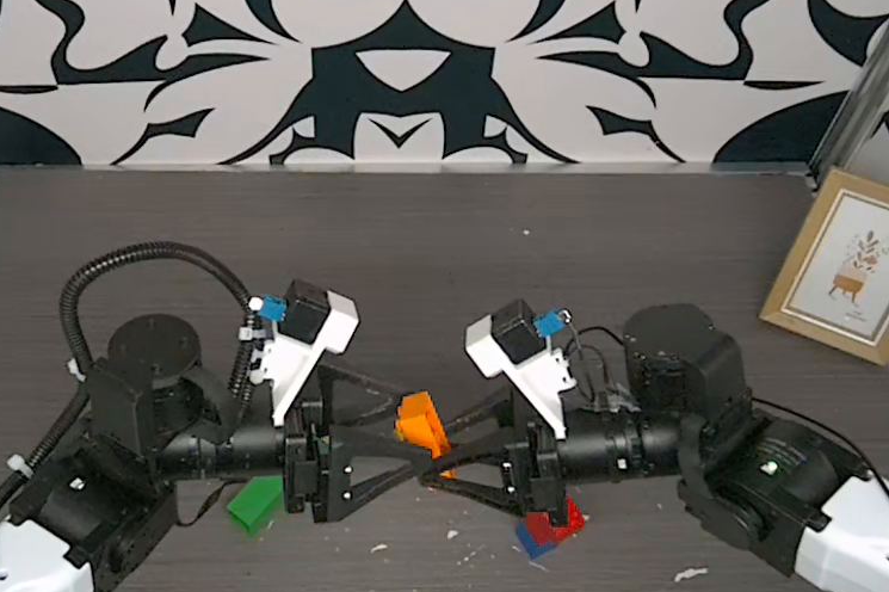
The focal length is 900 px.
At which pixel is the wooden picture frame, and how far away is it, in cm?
(863, 260), 101.8 cm
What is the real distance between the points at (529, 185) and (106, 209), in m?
0.588
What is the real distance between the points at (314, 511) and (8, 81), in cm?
81.4
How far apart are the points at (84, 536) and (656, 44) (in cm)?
91.2
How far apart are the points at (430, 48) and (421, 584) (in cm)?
64.6
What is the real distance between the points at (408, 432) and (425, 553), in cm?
31.3
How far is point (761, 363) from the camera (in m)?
1.055
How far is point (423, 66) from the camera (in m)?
1.150
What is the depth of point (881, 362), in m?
1.036
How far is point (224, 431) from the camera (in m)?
0.605
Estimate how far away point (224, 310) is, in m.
0.591
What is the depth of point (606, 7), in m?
1.088
